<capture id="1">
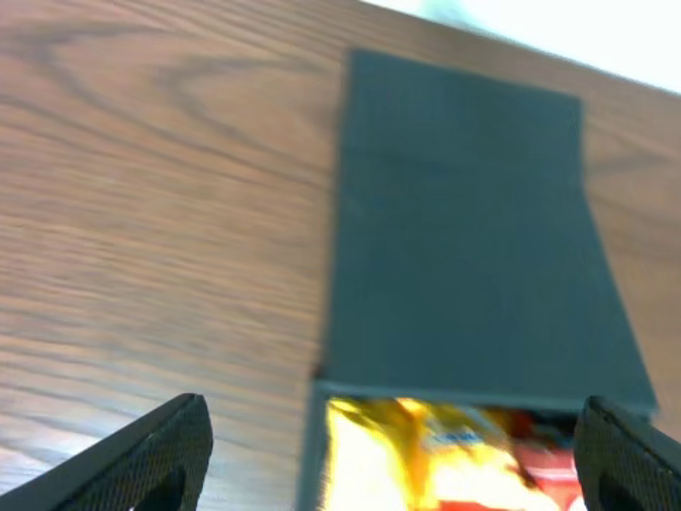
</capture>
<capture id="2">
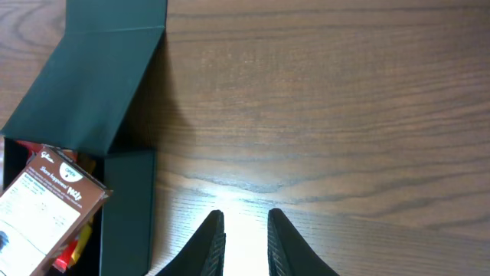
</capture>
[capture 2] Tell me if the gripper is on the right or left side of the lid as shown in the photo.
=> Right.
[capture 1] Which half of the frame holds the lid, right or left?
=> Right.
